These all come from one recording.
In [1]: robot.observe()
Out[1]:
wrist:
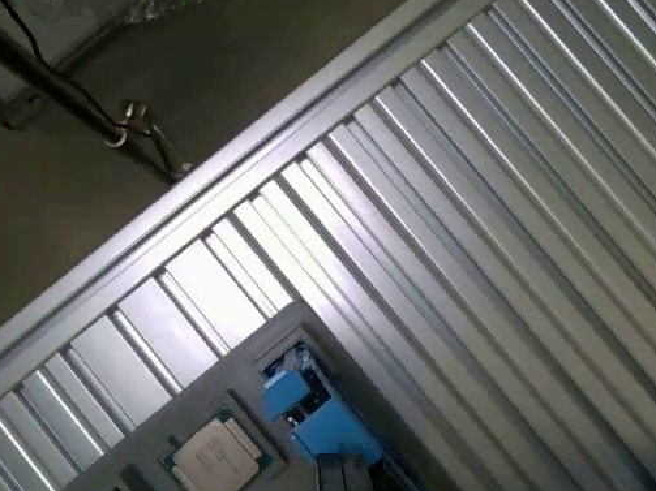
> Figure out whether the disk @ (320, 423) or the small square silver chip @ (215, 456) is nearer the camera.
the disk
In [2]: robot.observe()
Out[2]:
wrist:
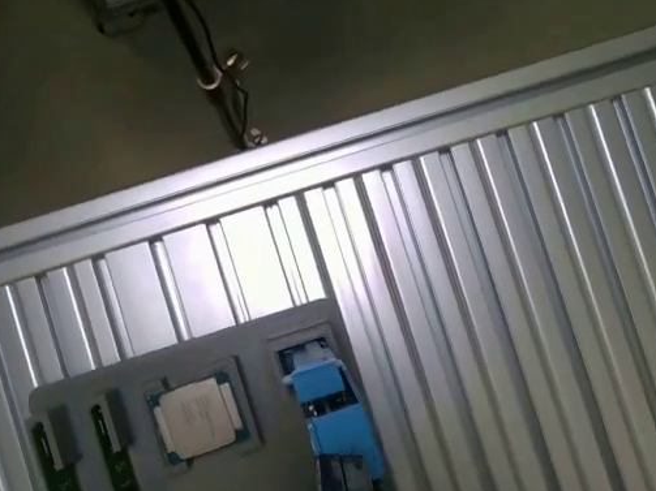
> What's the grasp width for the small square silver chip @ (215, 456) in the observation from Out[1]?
4.9 cm
